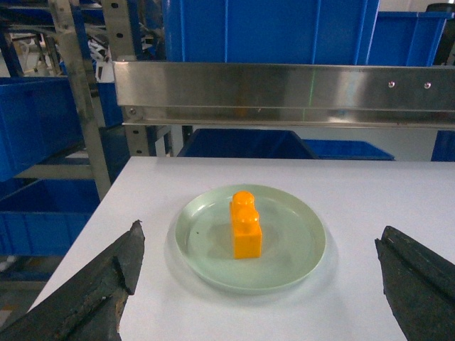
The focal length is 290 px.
Give me the longest visible dimension of the orange-yellow block.
Answer: about 3.0 inches
I'm curious how wide the green plate is.
Answer: about 6.9 inches
In the real world, how wide is the orange-yellow block?
Answer: about 1.2 inches
In this picture, how far from the camera is the green plate?
Answer: about 14.5 inches
